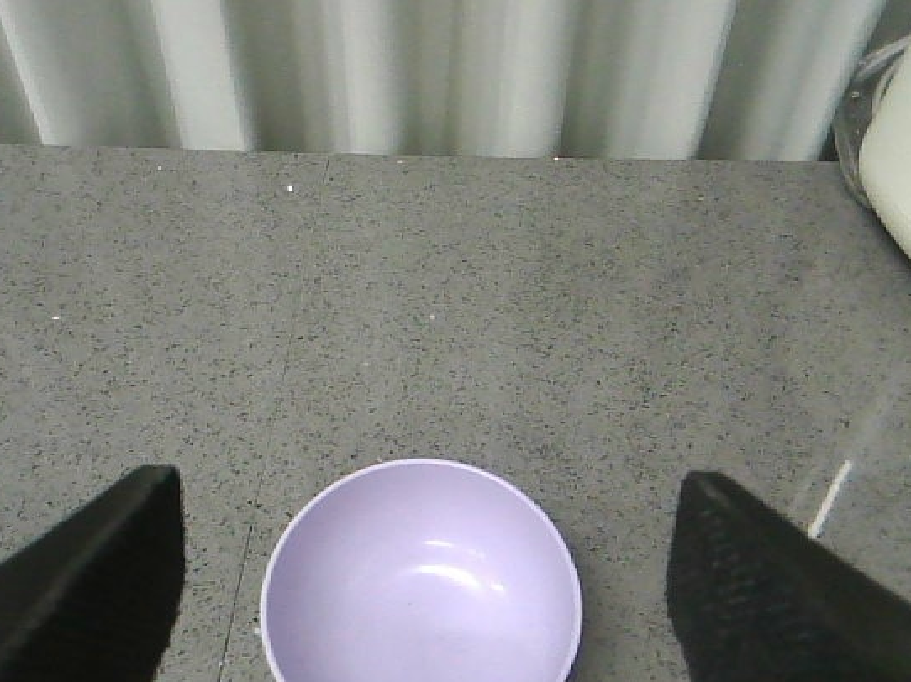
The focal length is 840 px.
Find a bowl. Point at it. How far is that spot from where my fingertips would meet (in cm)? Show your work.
Where the fingertips would meet: at (433, 531), depth ≈ 12.0 cm
Bowl: at (422, 592), depth ≈ 39.9 cm
Forward = object depth - fingertip depth = 39.9 - 12.0 = 27.9 cm
Right of the fingertips ≈ -0.5 cm
Down from the fingertips ≈ 9.8 cm
Total distance = sqrt(forward^2 + right^2 + down^2) = sqrt(27.9^2 + (-0.5)^2 + 9.8^2) = 29.6 cm
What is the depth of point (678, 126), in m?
0.680
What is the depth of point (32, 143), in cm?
70.8
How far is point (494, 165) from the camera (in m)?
0.685
